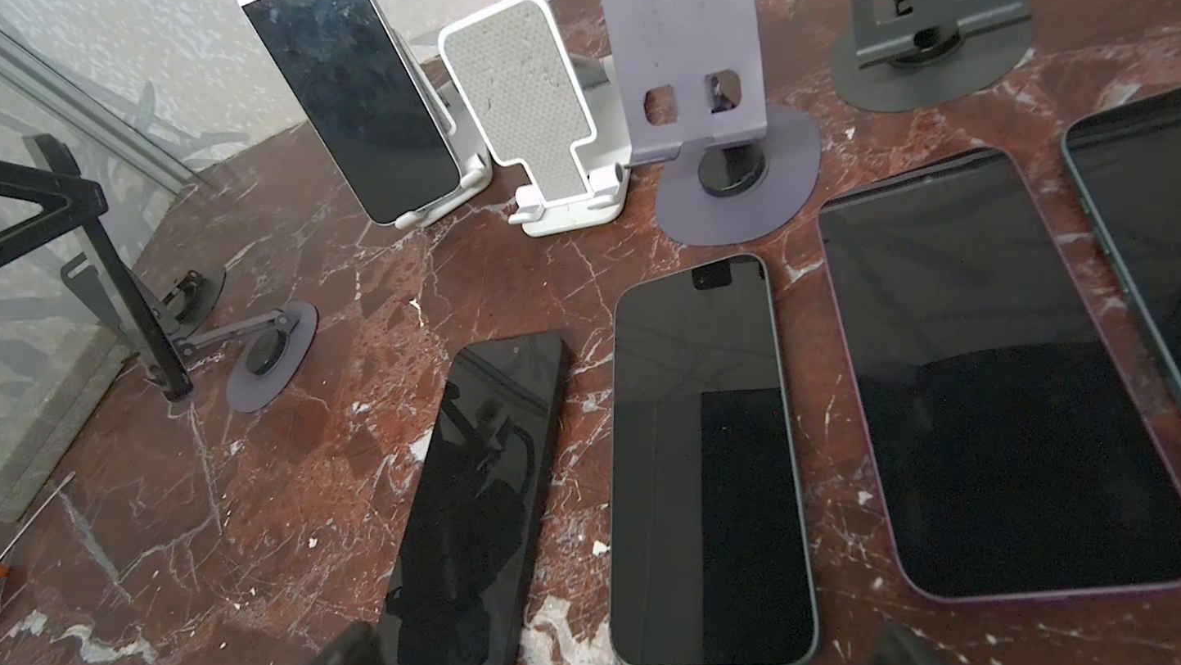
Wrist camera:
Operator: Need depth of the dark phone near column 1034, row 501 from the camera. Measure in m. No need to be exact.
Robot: 0.16
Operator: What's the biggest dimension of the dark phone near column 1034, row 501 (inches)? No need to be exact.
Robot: 6
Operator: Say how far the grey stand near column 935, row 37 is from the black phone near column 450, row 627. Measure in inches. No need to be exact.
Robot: 12
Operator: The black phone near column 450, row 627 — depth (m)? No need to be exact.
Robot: 0.23
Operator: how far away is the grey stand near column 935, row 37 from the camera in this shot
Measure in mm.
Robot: 238
